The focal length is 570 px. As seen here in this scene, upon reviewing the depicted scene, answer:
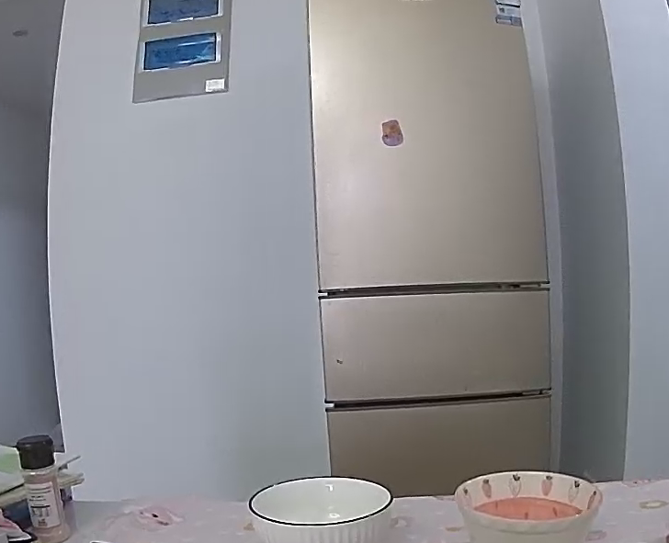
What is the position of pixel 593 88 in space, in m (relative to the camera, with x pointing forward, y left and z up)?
(1.450, -0.721, 0.558)

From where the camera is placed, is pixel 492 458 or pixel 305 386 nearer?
pixel 492 458

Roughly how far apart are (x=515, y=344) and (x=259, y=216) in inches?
35.50

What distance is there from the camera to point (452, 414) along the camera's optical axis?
3.968ft

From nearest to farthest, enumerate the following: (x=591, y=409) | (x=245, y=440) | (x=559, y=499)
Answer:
(x=559, y=499), (x=591, y=409), (x=245, y=440)

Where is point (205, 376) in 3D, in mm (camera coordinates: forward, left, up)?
(1743, 413, -323)

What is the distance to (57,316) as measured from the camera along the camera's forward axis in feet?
5.76

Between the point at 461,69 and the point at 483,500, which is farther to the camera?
the point at 461,69

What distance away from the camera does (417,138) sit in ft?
4.08

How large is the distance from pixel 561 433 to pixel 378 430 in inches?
33.46

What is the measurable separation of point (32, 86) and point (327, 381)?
3.08 metres

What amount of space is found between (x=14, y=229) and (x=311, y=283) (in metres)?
2.59

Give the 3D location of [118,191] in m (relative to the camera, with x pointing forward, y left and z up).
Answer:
(1.767, 0.710, 0.286)

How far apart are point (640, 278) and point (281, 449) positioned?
1.20 m

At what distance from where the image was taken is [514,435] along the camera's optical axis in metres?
1.21

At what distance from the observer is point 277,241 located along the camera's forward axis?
1.75m

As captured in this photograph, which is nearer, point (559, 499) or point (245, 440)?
point (559, 499)

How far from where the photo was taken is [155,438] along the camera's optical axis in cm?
173.8

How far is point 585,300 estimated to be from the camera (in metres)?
1.57

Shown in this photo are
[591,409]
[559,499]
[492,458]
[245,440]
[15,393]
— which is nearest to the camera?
[559,499]

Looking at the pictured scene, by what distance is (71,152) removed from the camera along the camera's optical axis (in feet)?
5.82

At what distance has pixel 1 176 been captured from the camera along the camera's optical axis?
318.8 centimetres

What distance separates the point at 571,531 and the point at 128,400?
164.9 centimetres
